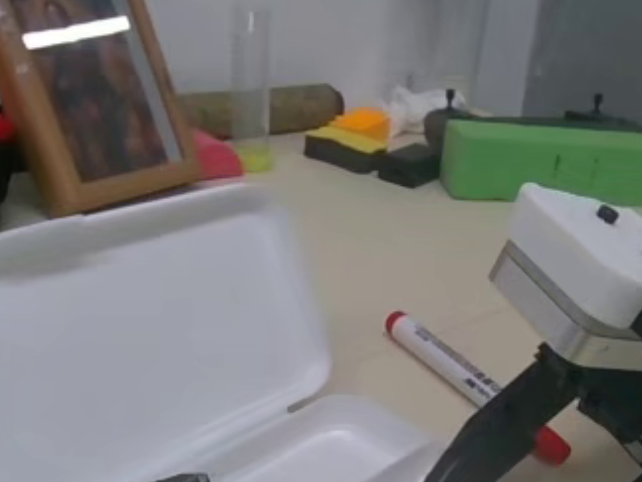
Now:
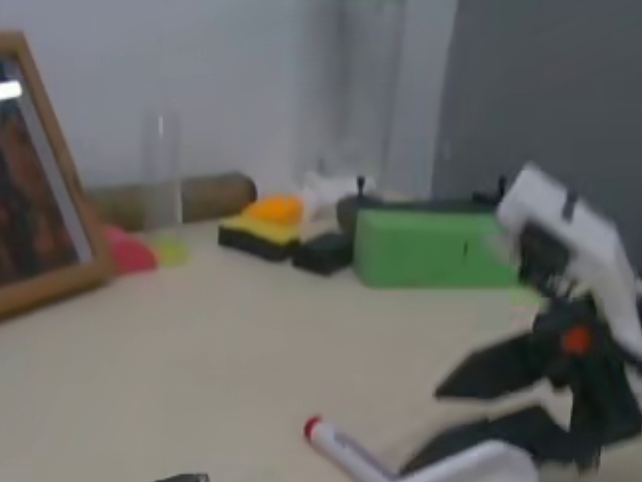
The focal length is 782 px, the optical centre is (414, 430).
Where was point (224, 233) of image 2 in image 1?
[311, 141]
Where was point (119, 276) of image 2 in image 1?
[207, 179]
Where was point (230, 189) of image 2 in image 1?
[318, 100]
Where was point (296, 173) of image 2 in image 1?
[384, 88]
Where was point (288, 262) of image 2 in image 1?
[373, 174]
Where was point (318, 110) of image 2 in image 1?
[409, 21]
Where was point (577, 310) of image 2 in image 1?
moved
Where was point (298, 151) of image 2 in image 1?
[387, 65]
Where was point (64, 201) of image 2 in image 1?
[154, 99]
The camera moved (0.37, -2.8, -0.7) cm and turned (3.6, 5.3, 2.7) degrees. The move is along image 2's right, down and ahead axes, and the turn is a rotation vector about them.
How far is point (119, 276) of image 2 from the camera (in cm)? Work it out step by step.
Match in image 1: (207, 179)
Lens distortion: small
Corrected for the turn = (207, 179) rotated by (-3.6, -5.3, -2.7) degrees = (121, 237)
Parallax in y = 237 − 276 = -39 px
Pixels from centre = 237 − 430 = -193 px
Depth = (focal length × move down − pixels from centre × move ahead) / parallax = (782 × (-2.8) − (-193) × (-0.7)) / (-39) = (-2189.6 − 135.1) / (-39) = -2324.7 / (-39) = 59.6 cm
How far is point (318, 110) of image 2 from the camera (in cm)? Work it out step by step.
Match in image 1: (409, 21)
Lens distortion: too large to triangulate
Depth by eye ≈ 82.2 cm
